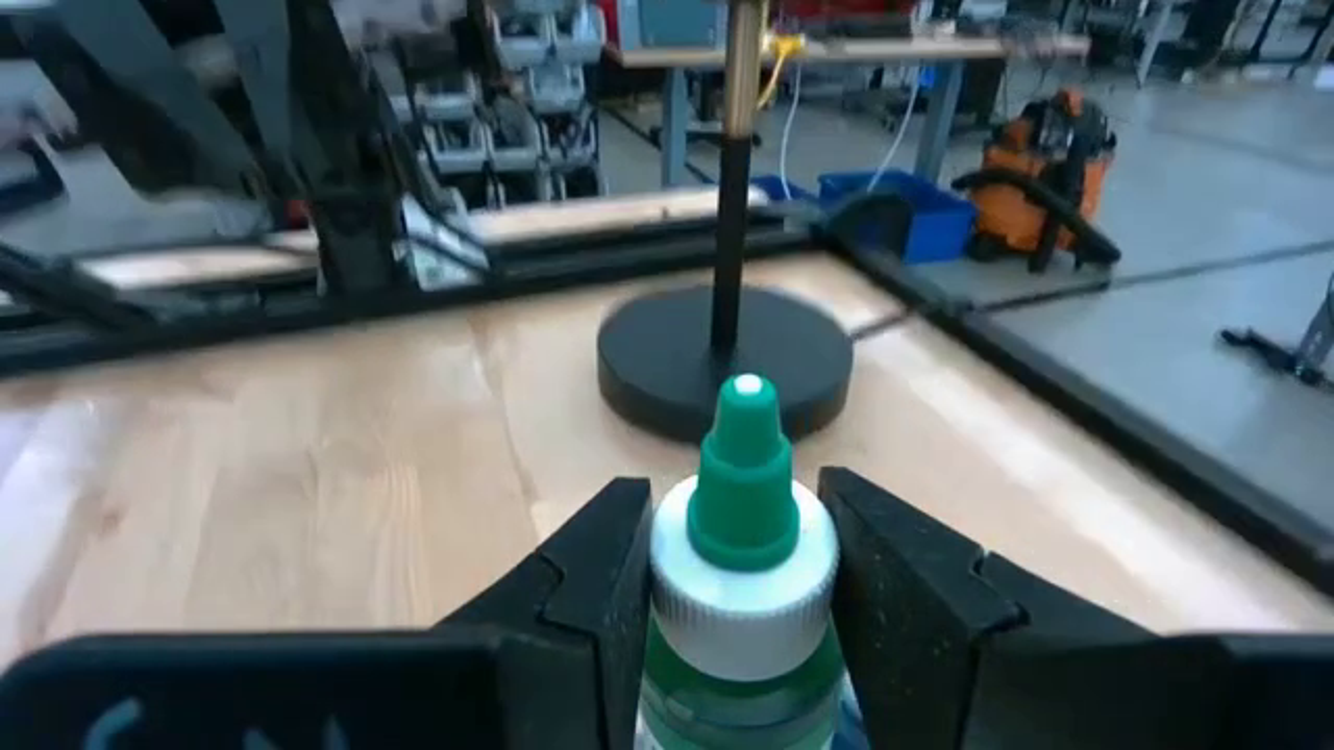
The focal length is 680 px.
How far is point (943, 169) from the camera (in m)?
3.195
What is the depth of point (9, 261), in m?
0.369
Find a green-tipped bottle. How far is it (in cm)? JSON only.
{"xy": [743, 663], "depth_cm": 8.4}
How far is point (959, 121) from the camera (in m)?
3.698
